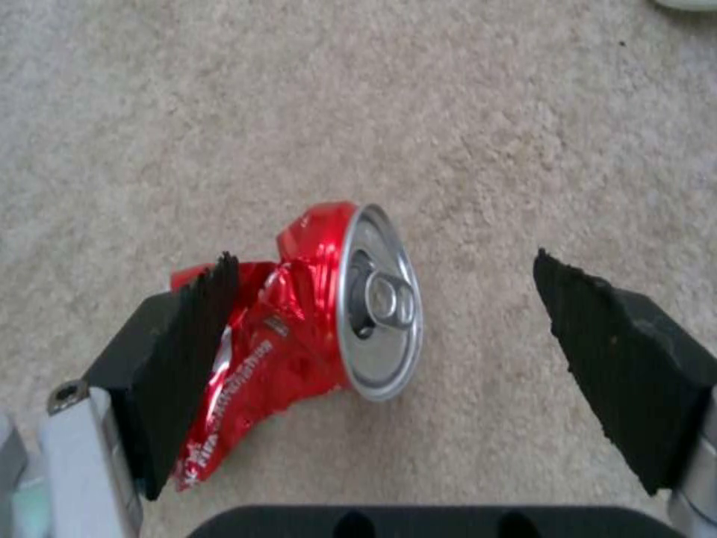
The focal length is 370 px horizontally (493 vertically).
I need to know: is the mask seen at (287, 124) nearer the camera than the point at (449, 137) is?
This photo doesn't show any mask.
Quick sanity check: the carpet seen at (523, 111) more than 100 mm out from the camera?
yes
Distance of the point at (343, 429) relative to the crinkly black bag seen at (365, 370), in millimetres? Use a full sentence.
There isn't a crinkly black bag in this view.
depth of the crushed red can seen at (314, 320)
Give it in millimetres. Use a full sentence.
The crushed red can seen at (314, 320) lies at roughly 116 mm from the camera.
